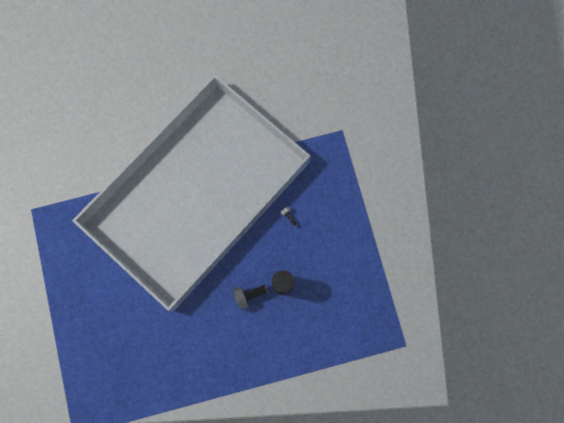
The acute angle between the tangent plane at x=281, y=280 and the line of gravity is 90°.
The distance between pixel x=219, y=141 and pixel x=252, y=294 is 217 mm.
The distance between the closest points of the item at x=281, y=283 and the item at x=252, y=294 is 8 mm.
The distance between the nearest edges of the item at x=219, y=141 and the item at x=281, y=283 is 71 mm.
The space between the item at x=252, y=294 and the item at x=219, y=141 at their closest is 40 mm.
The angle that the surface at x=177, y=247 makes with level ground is 0°.
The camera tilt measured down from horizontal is 79°.
